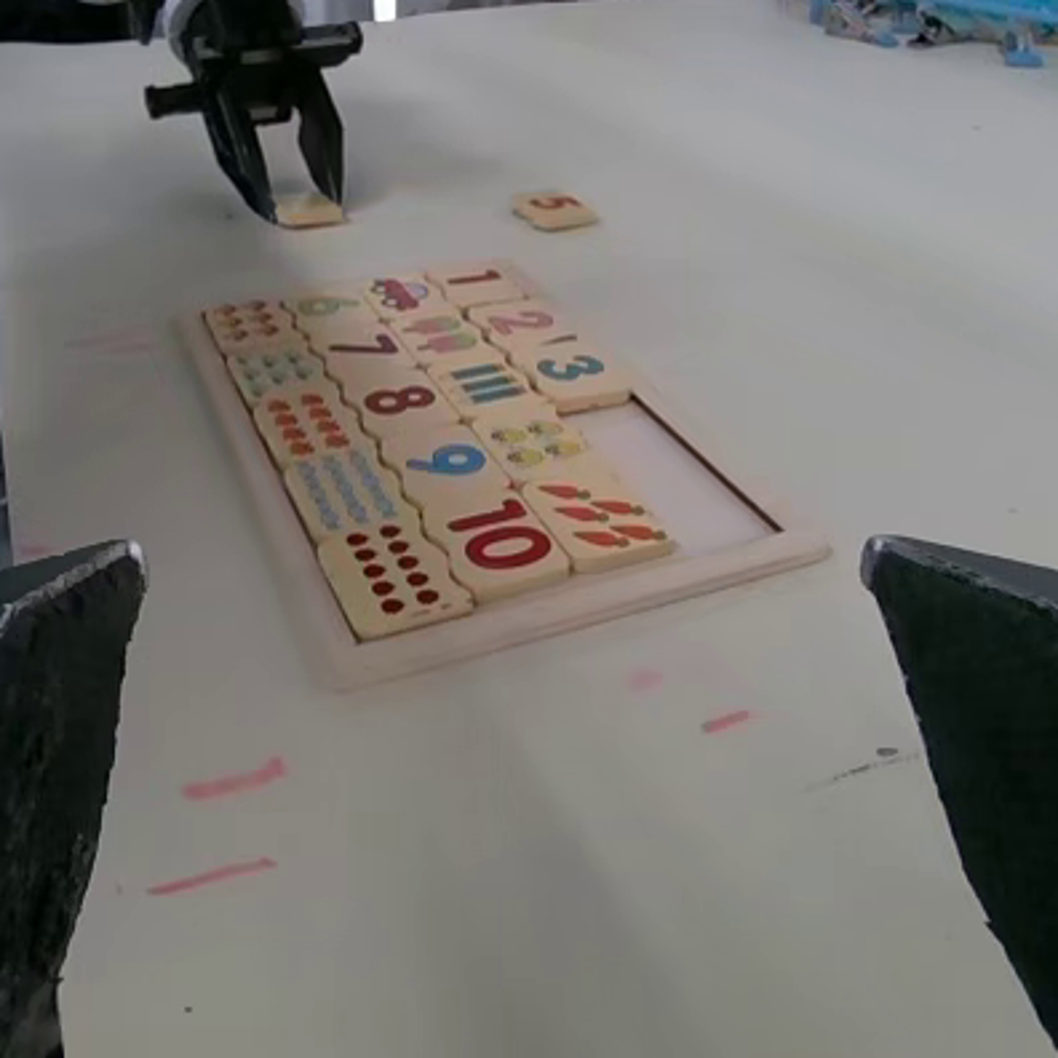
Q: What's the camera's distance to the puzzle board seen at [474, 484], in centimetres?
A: 28.0 centimetres.
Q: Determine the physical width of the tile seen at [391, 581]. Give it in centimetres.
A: 2.8 centimetres.
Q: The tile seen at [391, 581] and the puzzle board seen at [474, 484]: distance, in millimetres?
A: 46 millimetres.
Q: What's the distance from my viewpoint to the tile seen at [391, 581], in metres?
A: 0.247 metres.
